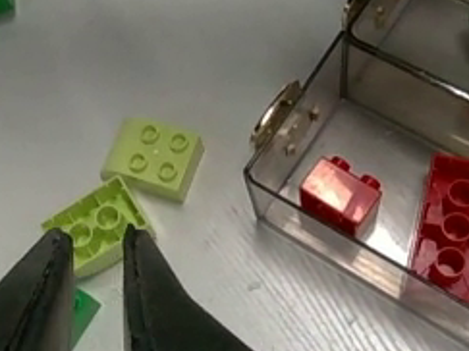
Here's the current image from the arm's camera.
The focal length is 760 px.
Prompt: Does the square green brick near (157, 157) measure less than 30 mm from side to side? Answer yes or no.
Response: no

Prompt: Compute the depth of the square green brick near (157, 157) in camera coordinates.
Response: It's roughly 37.9 cm from the lens.

